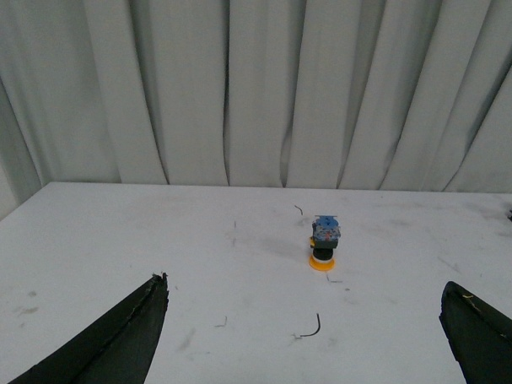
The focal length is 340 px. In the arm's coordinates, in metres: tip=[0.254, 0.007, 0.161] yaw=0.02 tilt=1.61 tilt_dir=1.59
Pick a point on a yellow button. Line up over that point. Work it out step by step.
Yellow button: at (323, 244)
Going straight down, the gripper lands: below the image
Error right in the image: about 0.074 m
Error up in the image: about 0.309 m
Image right, in the arm's axes = (cos(yaw), sin(yaw)) = (cos(0.02), sin(0.02)) = (1.000, 0.020)
Image up, in the arm's axes = (-sin(yaw), cos(yaw)) = (-0.020, 1.000)
Move = error right * image right + error up * image up = 0.074 * (1.000, 0.020) + 0.309 * (-0.020, 1.000) = (0.068, 0.310) m
Goal = tip + move = (0.254, 0.007) + (0.068, 0.310) = (0.322, 0.317) m
Length of the move = sqrt(0.068^2 + 0.310^2) = 0.317 m
Lined up before moving (within 0.02 m)? 0.317 >= 0.02, so no
